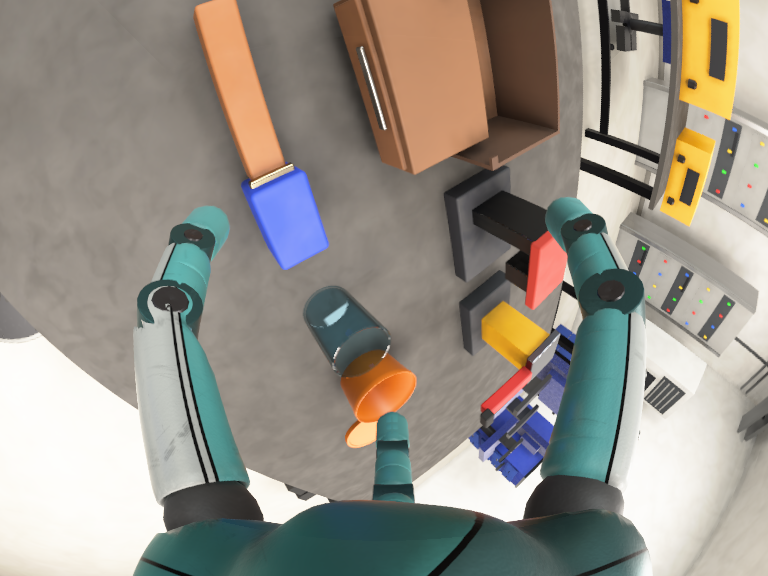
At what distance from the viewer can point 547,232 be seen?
308 mm

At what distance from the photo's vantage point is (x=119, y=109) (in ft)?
0.48

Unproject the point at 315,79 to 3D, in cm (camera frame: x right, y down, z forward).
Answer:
(-5.5, -16.8, 21.8)

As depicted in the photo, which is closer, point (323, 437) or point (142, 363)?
point (142, 363)

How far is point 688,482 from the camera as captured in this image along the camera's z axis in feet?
8.27

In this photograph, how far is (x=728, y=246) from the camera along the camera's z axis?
8.288 ft

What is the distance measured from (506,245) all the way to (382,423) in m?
0.36

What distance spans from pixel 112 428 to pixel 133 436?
0.11m

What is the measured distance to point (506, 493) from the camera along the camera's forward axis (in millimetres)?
3527

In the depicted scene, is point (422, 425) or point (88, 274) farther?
point (422, 425)

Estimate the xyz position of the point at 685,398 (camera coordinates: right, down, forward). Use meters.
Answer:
(3.792, 1.390, 2.607)

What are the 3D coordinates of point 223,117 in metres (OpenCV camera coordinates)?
(-0.119, -0.127, 0.196)

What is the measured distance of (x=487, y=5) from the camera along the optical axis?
235 mm

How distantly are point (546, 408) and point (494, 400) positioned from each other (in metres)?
4.69

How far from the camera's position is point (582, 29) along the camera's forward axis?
127.5cm

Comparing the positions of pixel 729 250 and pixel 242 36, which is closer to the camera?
pixel 242 36

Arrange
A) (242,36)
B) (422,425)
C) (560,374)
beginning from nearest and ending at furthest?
(242,36), (422,425), (560,374)

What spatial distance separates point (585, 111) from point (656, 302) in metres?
3.30

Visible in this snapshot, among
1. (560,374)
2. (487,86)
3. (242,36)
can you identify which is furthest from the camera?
(560,374)

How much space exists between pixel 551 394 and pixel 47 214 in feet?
6.85

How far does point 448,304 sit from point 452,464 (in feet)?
14.48

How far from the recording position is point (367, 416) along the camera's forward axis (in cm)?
43.6

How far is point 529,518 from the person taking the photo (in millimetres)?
40
